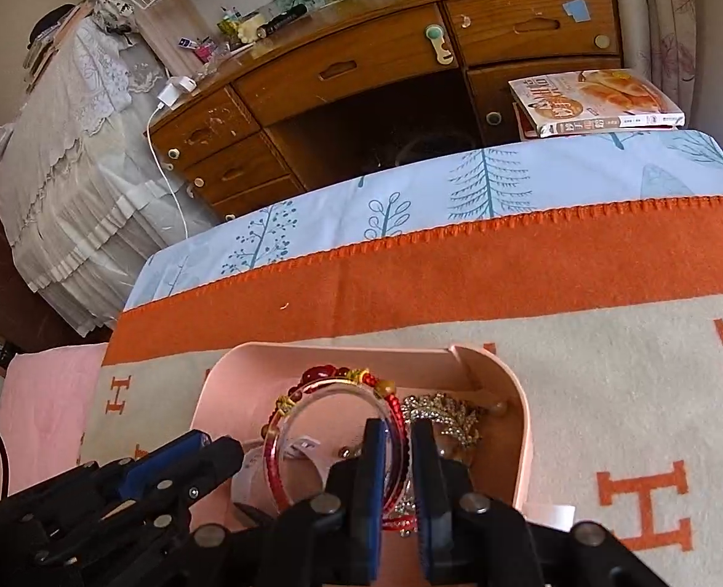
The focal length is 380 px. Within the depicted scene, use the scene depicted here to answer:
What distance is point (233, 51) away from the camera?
96.9cm

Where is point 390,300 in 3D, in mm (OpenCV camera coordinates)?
(18, 5, 236)

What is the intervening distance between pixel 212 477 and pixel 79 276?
1.69 metres

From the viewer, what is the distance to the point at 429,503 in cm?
7.4

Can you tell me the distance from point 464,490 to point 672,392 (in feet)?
0.44

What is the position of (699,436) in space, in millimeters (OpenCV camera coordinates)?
(156, 63, 112)

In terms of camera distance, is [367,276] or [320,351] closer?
[320,351]

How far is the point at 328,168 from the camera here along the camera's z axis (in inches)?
42.35

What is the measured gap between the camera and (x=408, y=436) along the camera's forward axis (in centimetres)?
12.1

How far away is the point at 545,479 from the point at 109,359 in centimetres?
45.8

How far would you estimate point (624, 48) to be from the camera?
48.5 centimetres

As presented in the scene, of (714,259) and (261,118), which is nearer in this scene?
(714,259)

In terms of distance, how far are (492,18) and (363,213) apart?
0.56 metres

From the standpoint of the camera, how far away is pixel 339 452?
0.590ft

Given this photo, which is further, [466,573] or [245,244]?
[245,244]

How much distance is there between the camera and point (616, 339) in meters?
0.16

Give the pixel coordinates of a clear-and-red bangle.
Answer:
[327, 393]

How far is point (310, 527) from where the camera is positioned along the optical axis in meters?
0.07
